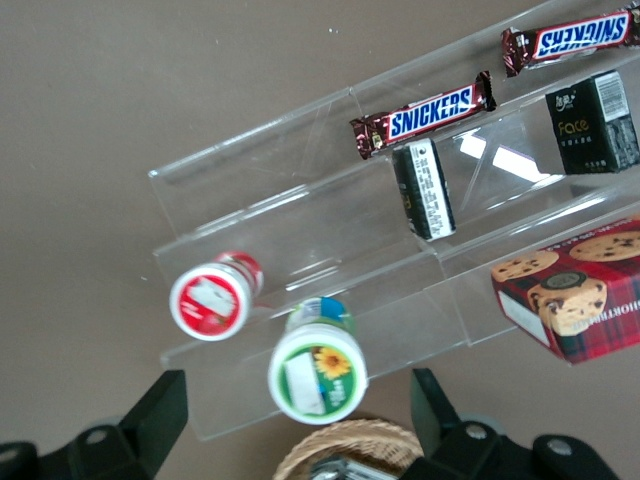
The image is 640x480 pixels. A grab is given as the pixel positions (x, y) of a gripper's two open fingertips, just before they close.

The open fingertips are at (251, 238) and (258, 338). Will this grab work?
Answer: No

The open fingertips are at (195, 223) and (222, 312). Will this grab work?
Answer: No

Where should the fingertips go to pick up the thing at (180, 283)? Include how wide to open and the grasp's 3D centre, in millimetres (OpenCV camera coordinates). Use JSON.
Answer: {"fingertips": [[206, 344], [216, 238]], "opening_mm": 87, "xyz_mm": [-89, 41, 303]}

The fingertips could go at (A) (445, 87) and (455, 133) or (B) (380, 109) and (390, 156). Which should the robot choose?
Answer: A

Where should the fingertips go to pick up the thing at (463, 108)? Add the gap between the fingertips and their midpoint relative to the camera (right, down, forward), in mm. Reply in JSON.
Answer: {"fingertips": [[433, 90], [446, 137]], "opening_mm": 50, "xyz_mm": [120, -132, 400]}

